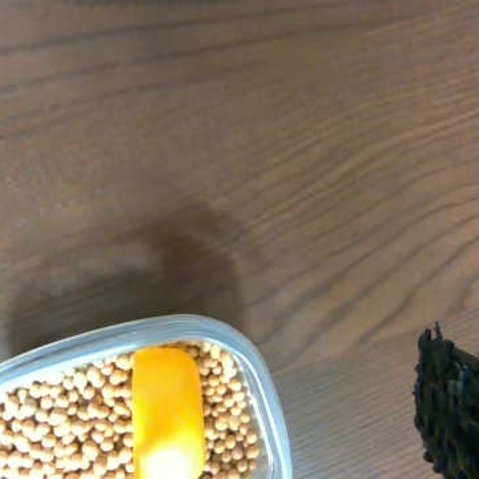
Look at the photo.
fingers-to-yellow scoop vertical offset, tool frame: Down 3 inches.
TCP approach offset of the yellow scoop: 2 inches.
